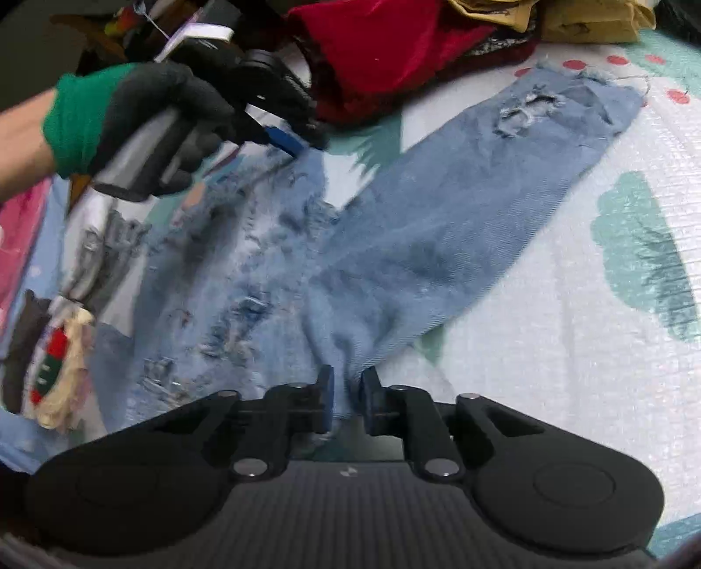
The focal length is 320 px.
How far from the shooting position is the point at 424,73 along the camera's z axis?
8.86 inches

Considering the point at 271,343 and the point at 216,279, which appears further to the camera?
the point at 216,279

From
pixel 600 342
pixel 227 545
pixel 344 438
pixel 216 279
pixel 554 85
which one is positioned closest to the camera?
pixel 227 545

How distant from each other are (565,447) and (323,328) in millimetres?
138

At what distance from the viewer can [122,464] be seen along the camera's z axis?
48 mm

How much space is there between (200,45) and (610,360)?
26.0 cm

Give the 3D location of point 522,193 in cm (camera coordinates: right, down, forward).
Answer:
(9.5, -5.4, 14.9)

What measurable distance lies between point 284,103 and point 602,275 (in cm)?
20.7

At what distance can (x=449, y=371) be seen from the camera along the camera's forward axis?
134mm

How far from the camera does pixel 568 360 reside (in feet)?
0.342

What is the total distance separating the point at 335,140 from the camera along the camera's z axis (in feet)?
0.955

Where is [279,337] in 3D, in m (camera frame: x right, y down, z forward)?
(-0.039, 0.025, 0.197)

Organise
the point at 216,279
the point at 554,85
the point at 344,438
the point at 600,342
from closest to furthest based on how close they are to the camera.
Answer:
the point at 600,342 < the point at 344,438 < the point at 554,85 < the point at 216,279

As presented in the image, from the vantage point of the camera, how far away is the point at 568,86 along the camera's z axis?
0.158 m

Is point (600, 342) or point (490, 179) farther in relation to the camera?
point (490, 179)

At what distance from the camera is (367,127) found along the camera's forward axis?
0.273 m

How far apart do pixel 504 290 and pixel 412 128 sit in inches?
6.57

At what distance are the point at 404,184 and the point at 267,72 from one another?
0.371ft

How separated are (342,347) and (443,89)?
0.804 feet

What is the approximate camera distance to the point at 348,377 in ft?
0.483

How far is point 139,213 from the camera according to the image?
0.814 meters

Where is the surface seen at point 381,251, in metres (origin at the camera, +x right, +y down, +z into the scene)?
(0.021, -0.024, 0.175)

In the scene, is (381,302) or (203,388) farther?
(203,388)
